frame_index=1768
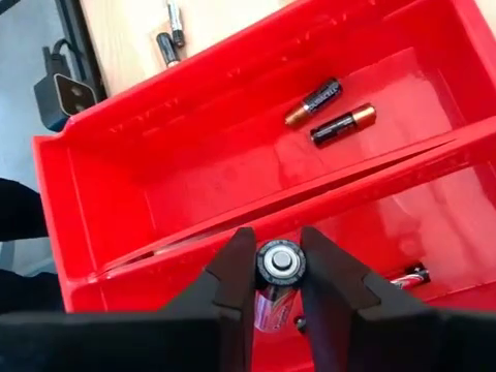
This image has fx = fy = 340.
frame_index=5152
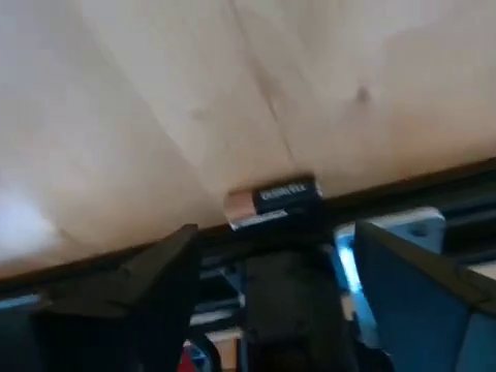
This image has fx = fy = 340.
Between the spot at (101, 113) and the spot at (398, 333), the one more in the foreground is the spot at (398, 333).
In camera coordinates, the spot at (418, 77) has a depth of 129 mm.
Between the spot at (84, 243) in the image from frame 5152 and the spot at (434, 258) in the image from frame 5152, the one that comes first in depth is the spot at (434, 258) in the image from frame 5152.
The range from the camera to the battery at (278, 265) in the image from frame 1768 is 91 mm.
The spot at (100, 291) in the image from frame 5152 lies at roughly 62 mm from the camera.
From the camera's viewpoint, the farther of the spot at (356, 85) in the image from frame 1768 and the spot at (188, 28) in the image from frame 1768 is the spot at (188, 28) in the image from frame 1768.
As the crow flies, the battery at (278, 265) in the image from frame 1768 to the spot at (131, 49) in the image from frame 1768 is 318 mm.
